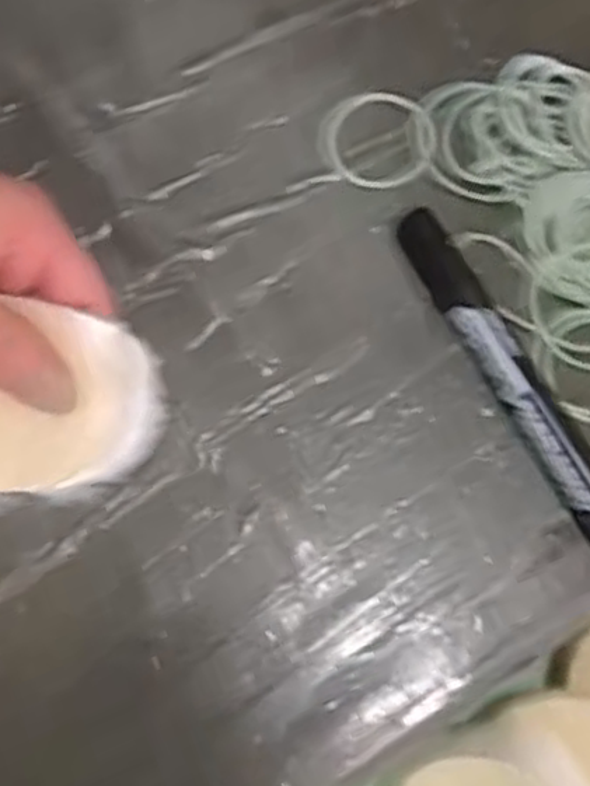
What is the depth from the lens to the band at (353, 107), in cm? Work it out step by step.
Edges: (317, 140), (435, 140)
Physical size across the view ≈ 4.6 cm
Size in the image = 435 − 317 = 118 px
Focal length ≈ 970 px
Distance = focal length × physical size ÷ size in the image = 970 × 4.6 ÷ 118 = 37.8 cm
